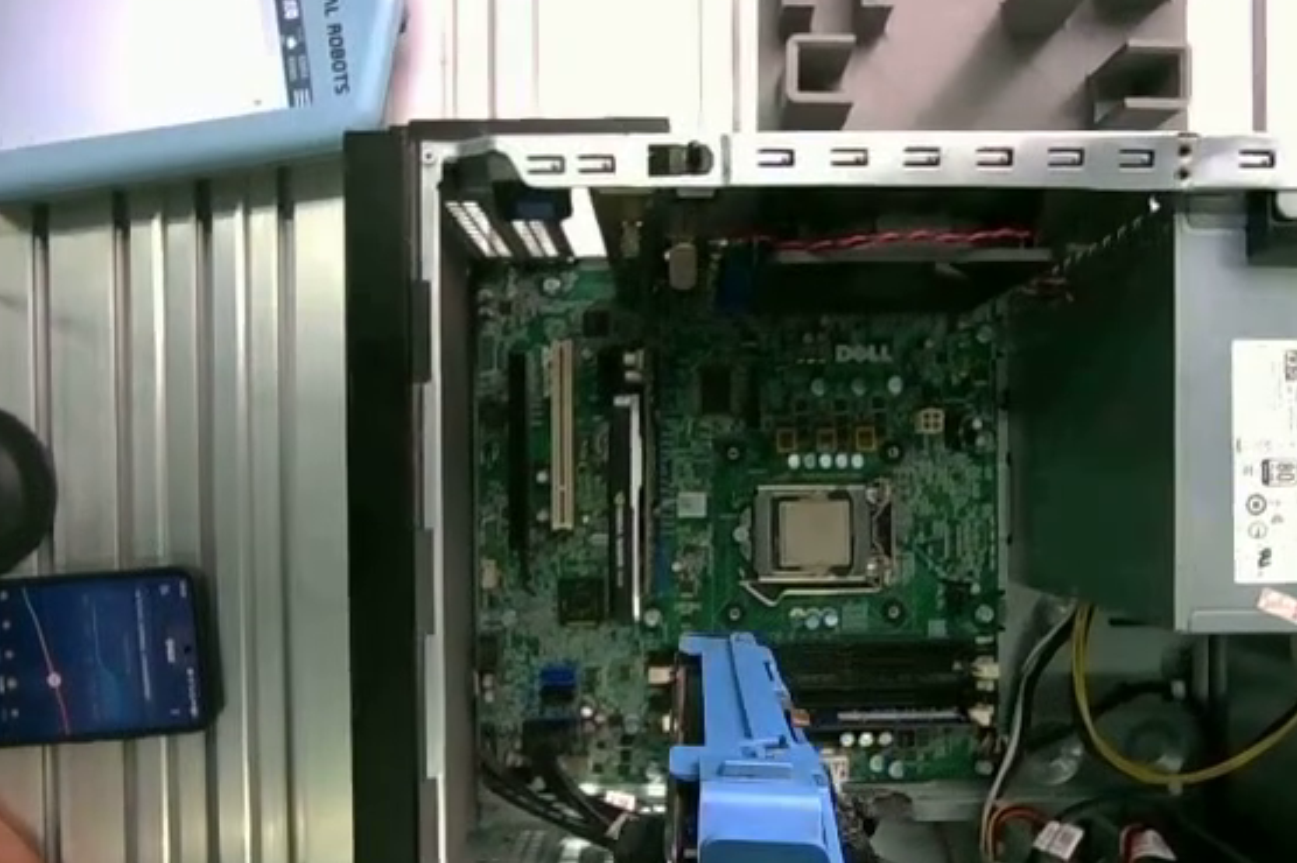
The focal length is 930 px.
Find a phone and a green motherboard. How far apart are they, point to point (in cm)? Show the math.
Phone: pixel (52, 658), depth ≈ 43.3 cm
Green motherboard: pixel (700, 462), depth ≈ 43.2 cm
Difference in the image plane ≈ 32.0 cm
Depth difference = 43.3 − 43.2 = 0.1 cm
Total distance = √(difference in the image plane² + depth difference²) = √(32.0² + 0.1²) = 32.0 cm
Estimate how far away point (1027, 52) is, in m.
0.440
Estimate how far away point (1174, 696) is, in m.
0.441
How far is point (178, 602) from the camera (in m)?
0.431
